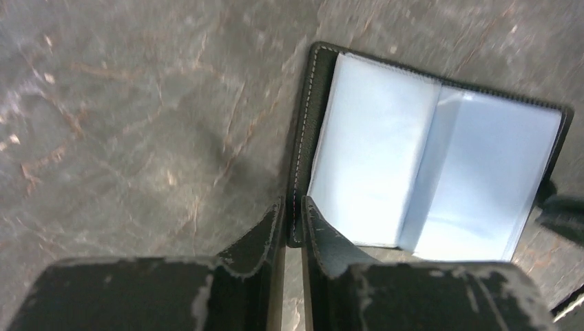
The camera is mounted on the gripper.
Is the card holder @ (412, 127)'s width under 2 inches? Write 1 for yes and 0 for no.
Answer: 0
Looking at this photo, what's the depth of the card holder @ (412, 127)? I need it in inches. Leave out the unit.
Answer: 6.6
